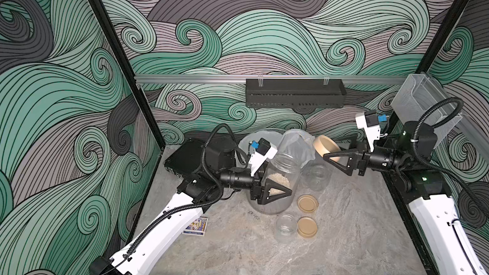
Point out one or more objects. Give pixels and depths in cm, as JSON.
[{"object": "clear plastic rice jar", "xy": [318, 177], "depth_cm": 99.5}]
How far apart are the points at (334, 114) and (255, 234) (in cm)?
69.2
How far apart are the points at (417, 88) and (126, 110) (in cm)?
121.1
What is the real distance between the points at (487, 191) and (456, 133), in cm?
21.8
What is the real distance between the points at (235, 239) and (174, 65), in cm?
75.6
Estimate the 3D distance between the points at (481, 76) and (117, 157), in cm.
128.5
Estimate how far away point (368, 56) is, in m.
0.915
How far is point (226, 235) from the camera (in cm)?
92.0
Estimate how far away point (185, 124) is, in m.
1.178
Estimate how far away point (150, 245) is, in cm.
42.6
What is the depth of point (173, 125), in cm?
118.3
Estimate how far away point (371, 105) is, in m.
1.094
